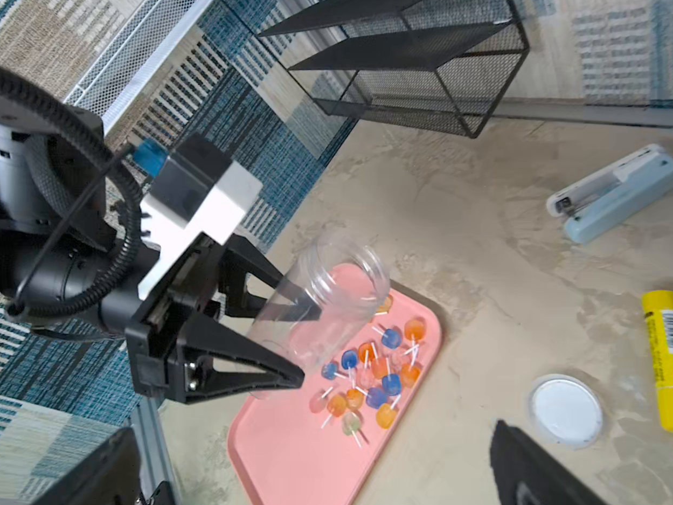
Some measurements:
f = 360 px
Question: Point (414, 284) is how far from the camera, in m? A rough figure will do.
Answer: Roughly 0.48 metres

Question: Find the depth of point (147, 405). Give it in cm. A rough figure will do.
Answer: Roughly 72 centimetres

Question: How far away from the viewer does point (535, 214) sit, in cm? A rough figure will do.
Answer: Roughly 43 centimetres

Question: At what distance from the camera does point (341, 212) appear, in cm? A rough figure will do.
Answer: Roughly 65 centimetres

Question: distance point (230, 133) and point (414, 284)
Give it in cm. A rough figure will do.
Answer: Roughly 45 centimetres

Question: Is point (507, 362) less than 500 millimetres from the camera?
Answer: Yep

